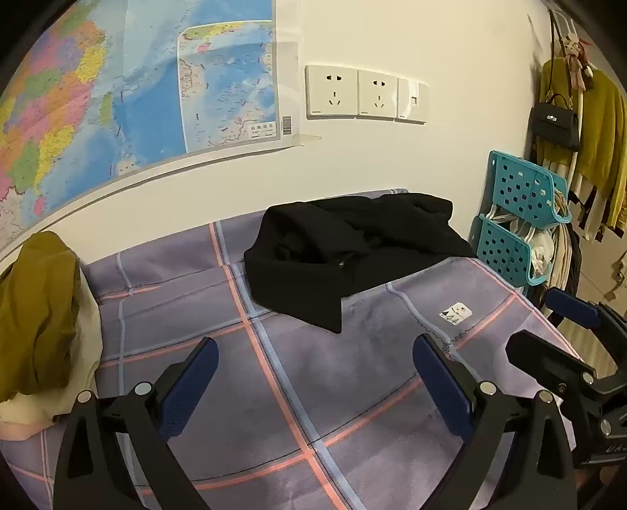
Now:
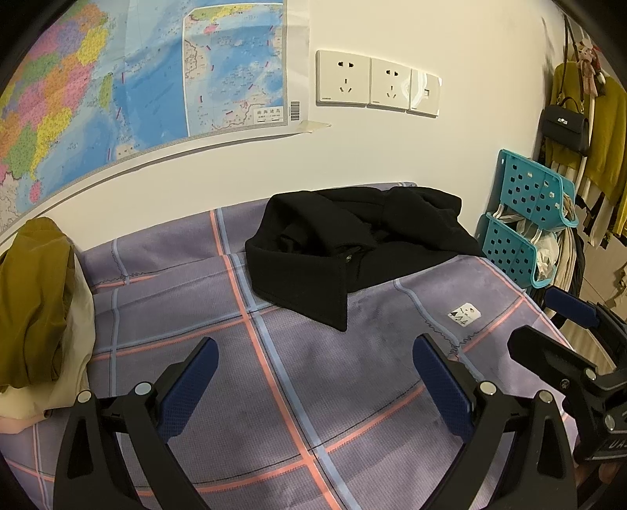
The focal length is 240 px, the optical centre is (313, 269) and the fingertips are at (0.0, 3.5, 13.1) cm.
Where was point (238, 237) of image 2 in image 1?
[237, 247]
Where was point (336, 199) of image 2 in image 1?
[329, 209]
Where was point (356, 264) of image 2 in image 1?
[351, 270]
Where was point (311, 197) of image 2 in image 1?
[305, 208]
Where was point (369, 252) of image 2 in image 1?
[362, 258]
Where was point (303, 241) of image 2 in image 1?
[300, 250]
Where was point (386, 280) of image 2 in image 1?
[378, 284]
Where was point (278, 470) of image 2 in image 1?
[280, 464]
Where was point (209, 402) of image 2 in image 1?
[211, 402]
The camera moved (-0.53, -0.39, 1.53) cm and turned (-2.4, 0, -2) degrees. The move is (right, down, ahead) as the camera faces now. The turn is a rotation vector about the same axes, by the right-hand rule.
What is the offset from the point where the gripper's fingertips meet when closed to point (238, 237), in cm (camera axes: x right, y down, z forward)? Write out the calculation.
Match in image 1: (237, 247)
Lens distortion: small
Corrected for the turn = (237, 247) rotated by (2.4, 0, 2) degrees = (238, 234)
Parallax in y = 234 − 237 = -3 px, too small to triangulate
Estimated depth ≈ 35.5 cm
Right of the camera ≈ -11.5 cm
Down from the camera ≈ -5.0 cm
From the fingertips = (right, down, depth) − fingertips = (-11.5, -5.0, 35.5) − (0.0, 3.5, 13.1) = (-11.5, -8.5, 22.4) cm
Between the fingers? no
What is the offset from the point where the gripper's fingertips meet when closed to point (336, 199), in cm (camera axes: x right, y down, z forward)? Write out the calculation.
Match in image 1: (329, 209)
Lens distortion: small
Corrected for the turn = (329, 209) rotated by (2.4, 0, 2) degrees = (331, 199)
Parallax in x = 331 − 336 = -5 px, too small to triangulate
Estimated depth ≈ 34.8 cm
Right of the camera ≈ 3.5 cm
Down from the camera ≈ -10.4 cm
From the fingertips = (right, down, depth) − fingertips = (3.5, -10.4, 34.8) − (0.0, 3.5, 13.1) = (3.5, -13.9, 21.7) cm
Between the fingers? no
